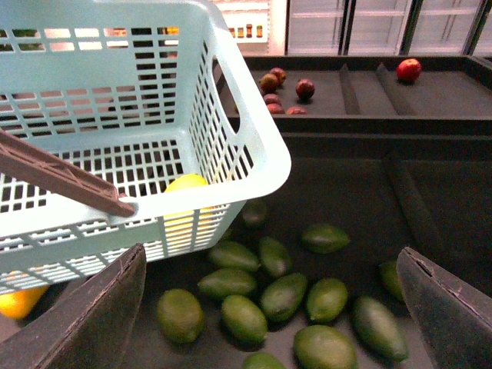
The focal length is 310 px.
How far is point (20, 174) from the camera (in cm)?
14.6
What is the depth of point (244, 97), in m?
0.278
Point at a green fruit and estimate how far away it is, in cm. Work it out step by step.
Pixel: (244, 317)
Edge pixels: (224, 300), (263, 339)
Span in pixels = √((263 − 224)² + (339 − 300)²) = 55 px
Actual span ≈ 7.3 cm
Distance = focal length × actual span ÷ span in pixels = 310 × 7.3 ÷ 55 = 41.1 cm
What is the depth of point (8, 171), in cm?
14.4
